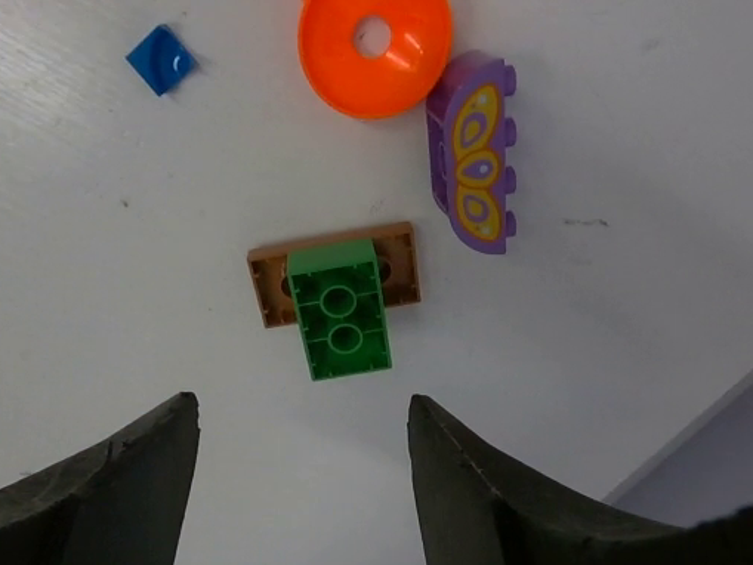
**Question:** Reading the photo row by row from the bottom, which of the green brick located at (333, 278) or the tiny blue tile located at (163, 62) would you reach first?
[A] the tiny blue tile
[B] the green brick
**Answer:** B

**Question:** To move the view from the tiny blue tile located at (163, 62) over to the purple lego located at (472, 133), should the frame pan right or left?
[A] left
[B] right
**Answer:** B

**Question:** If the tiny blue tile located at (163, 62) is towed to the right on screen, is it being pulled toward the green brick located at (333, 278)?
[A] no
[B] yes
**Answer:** B

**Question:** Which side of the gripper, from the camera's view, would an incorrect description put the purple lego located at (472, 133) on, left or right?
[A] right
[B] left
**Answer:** B

